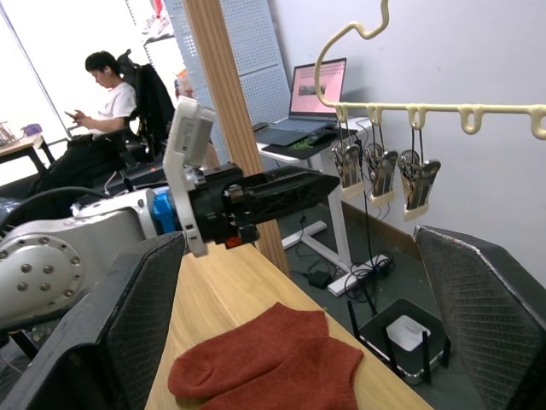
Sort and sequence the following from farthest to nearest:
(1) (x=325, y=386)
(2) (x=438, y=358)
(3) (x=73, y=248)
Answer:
(2) (x=438, y=358) > (1) (x=325, y=386) > (3) (x=73, y=248)

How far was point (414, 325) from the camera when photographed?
1.055 metres

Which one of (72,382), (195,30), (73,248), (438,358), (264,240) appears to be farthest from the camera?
(438,358)

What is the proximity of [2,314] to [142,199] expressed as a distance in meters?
0.112

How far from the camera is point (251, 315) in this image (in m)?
0.441

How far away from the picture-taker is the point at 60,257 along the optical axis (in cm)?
21.8

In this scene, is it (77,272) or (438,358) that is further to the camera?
(438,358)

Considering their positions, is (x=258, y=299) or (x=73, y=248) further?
(x=258, y=299)

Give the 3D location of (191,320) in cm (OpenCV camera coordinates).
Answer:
(-11.3, 16.3, 45.7)

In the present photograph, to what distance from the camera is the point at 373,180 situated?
0.282m

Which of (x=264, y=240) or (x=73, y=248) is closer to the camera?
(x=73, y=248)

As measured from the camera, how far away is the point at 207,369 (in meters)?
0.372

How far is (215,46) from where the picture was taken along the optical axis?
17.36 inches

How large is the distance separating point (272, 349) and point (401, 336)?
0.810 m

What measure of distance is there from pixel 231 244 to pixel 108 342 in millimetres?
199

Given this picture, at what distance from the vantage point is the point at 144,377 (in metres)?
0.074

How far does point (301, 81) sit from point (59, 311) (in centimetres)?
135.4

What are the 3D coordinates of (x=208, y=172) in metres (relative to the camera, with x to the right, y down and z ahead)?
(-0.051, -0.023, 0.259)

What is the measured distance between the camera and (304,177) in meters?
0.247

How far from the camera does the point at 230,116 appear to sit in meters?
0.479

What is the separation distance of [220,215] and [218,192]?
0.017 meters

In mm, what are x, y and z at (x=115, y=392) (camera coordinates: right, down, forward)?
(-31, 37, 64)

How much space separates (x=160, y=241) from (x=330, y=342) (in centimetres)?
32.1
